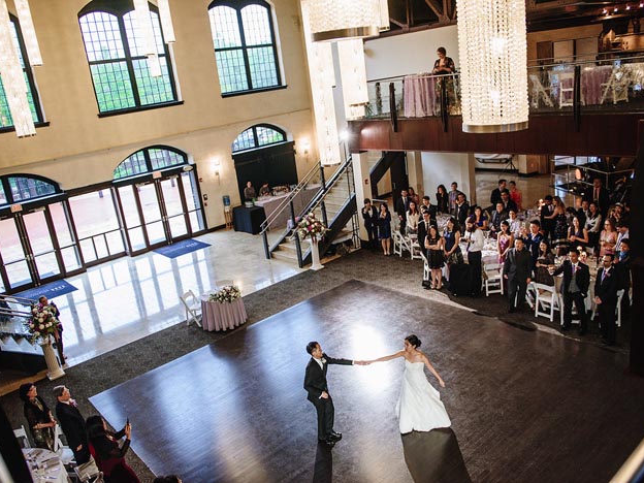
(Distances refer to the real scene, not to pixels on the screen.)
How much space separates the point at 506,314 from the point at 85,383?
827 centimetres

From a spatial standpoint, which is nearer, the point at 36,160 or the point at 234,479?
the point at 234,479

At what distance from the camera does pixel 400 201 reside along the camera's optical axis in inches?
636

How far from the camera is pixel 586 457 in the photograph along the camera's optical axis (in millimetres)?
7114

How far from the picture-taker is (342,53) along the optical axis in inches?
234

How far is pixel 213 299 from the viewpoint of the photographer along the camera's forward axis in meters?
12.0

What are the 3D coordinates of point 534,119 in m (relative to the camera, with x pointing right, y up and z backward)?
(4.18, 2.41, -11.32)

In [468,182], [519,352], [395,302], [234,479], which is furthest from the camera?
[468,182]

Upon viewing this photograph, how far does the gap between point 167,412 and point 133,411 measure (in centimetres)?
68

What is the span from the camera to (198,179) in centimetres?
2014

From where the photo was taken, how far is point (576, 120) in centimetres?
1061

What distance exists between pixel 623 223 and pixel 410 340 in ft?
21.3

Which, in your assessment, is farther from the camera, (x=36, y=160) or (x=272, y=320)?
(x=36, y=160)

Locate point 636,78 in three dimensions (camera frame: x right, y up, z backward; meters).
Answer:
(5.41, 2.80, -9.93)

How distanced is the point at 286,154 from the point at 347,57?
16.9 m

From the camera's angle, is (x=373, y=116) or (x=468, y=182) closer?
(x=373, y=116)

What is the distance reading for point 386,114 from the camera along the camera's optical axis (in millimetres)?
14735

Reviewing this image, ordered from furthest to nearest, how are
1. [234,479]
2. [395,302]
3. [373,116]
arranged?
[373,116]
[395,302]
[234,479]

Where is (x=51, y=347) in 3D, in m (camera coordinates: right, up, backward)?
(-5.35, -2.09, -11.08)

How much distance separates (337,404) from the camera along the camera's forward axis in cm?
894

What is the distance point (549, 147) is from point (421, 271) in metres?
4.37

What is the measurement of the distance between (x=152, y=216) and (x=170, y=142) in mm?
2606

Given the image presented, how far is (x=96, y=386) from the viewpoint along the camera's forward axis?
416 inches
